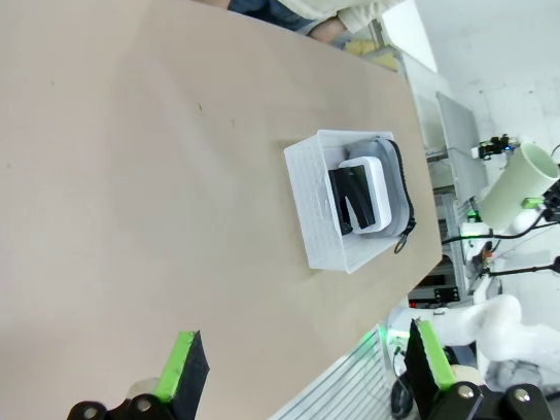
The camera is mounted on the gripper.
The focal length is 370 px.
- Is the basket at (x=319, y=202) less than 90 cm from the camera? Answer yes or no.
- Yes.
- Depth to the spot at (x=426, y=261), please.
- From the lens, the spot at (x=426, y=261) is about 99.3 cm away.
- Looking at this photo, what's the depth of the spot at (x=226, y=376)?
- Along the camera's viewing axis, the spot at (x=226, y=376) is 42.2 cm out.
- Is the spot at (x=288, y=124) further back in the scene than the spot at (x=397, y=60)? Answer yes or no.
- No.
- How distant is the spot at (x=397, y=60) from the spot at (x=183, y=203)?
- The estimated distance from the spot at (x=397, y=60) to the spot at (x=183, y=203) is 111.7 cm.
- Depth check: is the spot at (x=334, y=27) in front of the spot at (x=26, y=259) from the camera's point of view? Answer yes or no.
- No.
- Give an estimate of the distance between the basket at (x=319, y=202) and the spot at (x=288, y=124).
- Measured in 3D, the distance from the basket at (x=319, y=202) to the spot at (x=288, y=124) is 14.7 cm.
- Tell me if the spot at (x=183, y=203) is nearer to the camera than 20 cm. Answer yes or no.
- No.
